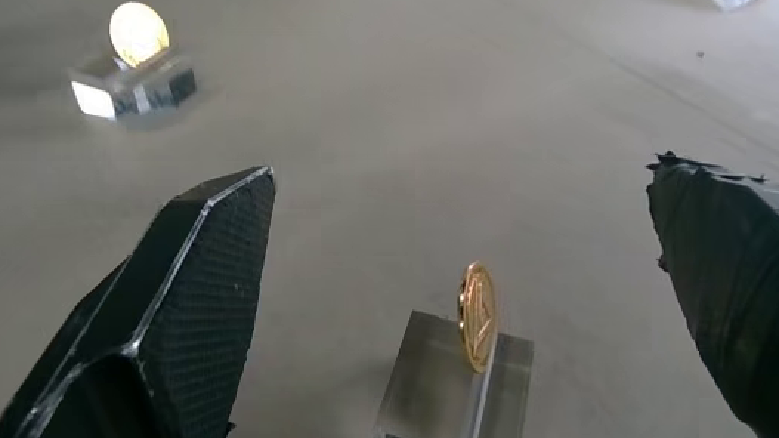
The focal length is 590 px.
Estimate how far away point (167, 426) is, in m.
0.06
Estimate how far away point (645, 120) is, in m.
0.24
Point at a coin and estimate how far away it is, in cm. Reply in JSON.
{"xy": [476, 296], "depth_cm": 13.5}
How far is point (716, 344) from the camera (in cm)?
7.9
